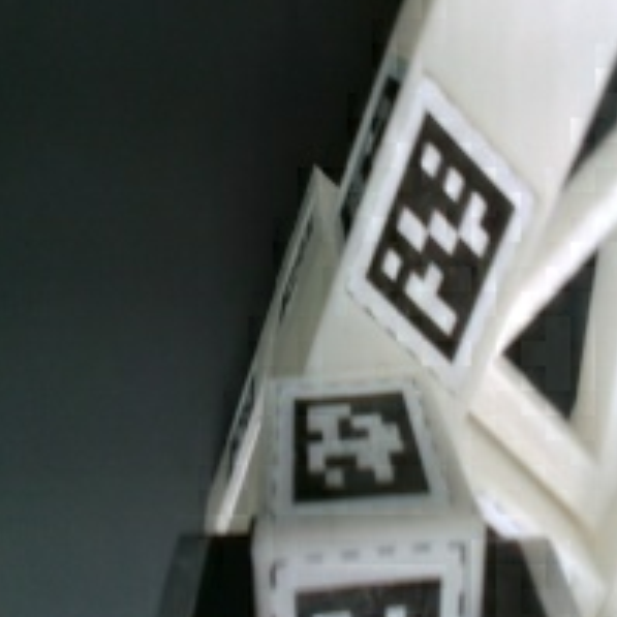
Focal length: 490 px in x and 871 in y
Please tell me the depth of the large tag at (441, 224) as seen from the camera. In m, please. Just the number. 0.123
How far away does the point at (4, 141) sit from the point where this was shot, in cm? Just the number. 18.2
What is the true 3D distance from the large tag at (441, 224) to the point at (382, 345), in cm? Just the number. 2.3
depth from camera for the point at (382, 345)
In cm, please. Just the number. 12.8
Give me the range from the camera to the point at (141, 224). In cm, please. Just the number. 18.8
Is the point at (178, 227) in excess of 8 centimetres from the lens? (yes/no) Yes
